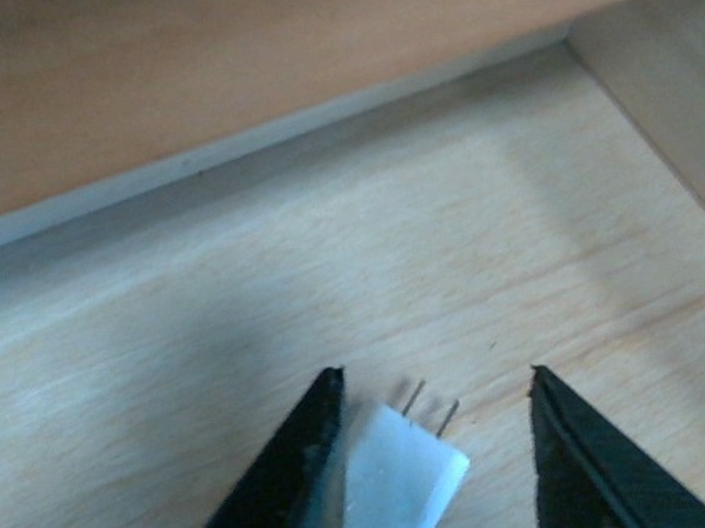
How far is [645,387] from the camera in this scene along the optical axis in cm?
24.2

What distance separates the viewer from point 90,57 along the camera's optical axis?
114 mm

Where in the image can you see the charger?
(397, 497)

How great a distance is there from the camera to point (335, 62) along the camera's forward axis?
0.143 metres

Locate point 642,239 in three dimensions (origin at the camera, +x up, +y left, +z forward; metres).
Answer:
(0.010, -0.119, 0.271)

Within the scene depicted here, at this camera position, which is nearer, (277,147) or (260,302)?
(260,302)

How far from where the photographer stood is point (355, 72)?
15.0 cm

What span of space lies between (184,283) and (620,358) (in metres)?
0.164

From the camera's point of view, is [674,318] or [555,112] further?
[555,112]

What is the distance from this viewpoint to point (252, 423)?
0.755ft

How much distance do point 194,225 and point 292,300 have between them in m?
0.048

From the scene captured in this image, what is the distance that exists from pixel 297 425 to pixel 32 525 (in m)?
0.171

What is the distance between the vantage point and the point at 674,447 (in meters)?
0.233

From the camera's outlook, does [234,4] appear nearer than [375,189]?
Yes

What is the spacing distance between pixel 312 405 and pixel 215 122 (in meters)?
0.080

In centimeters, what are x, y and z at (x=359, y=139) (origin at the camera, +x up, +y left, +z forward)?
(5.3, -0.3, 28.1)

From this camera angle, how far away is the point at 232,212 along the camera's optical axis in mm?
258

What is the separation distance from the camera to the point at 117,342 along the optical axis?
235 mm
